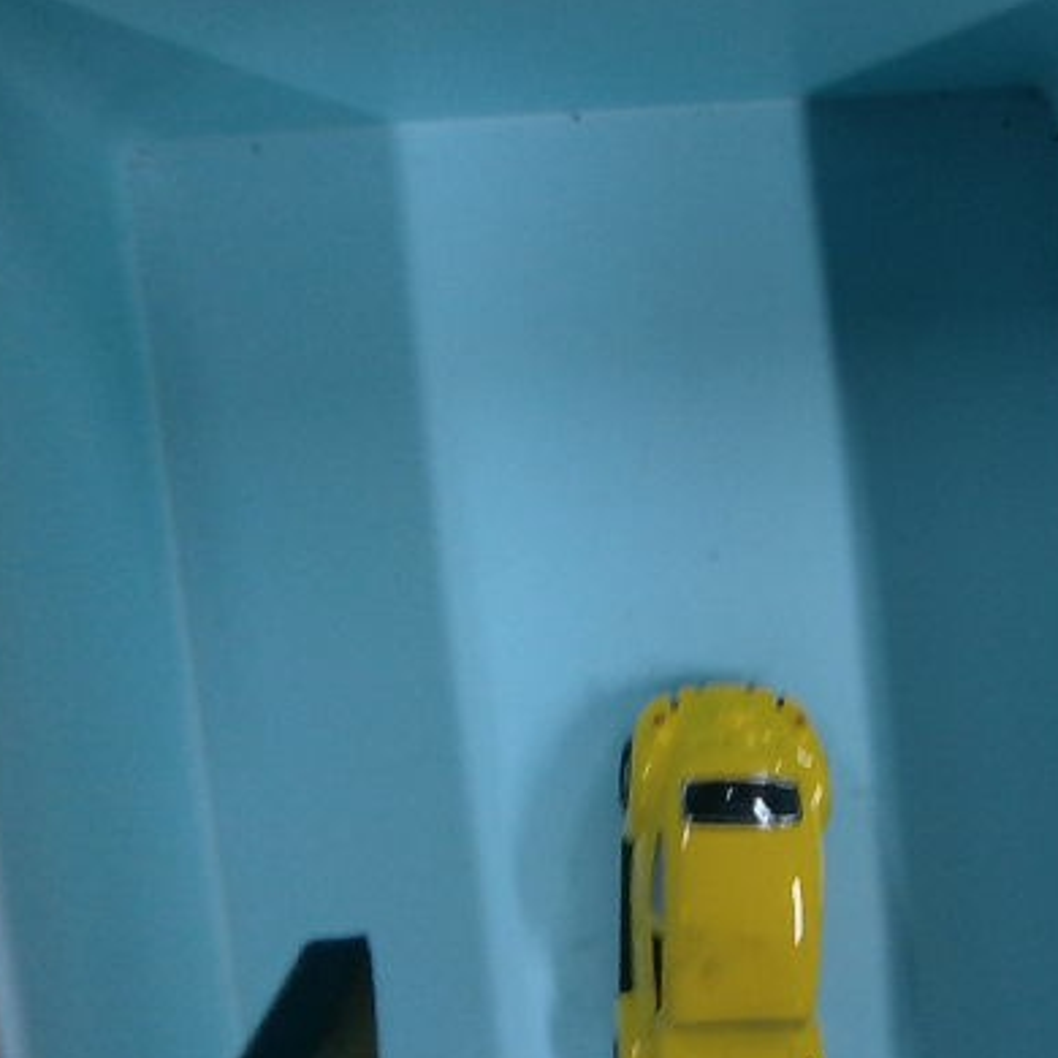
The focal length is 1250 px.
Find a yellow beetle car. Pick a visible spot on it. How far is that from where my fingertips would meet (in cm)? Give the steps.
Where the fingertips would meet: pixel (754, 970), depth ≈ 16.0 cm
Yellow beetle car: pixel (722, 779), depth ≈ 26.8 cm
Ahead = object depth - fingertip depth = 26.8 - 16.0 = 10.8 cm
Right of the fingertips ≈ 0.0 cm
Down from the fingertips ≈ 0.0 cm
Distance = sqrt(ahead^2 + right^2 + down^2) = sqrt(10.8^2 + 0.0^2 + 0.0^2) = 10.8 cm
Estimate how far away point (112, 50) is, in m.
0.232
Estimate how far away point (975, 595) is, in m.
0.309
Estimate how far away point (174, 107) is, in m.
0.264
